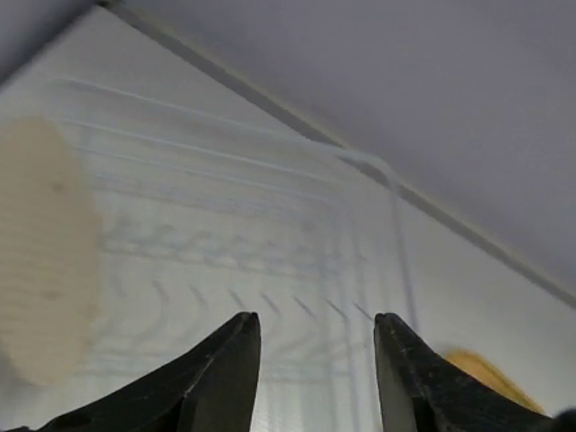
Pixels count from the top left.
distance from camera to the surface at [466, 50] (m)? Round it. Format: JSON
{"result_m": 0.54}
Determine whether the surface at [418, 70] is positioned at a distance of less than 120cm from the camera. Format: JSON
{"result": true}
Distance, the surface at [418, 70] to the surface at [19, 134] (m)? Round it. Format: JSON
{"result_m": 0.41}
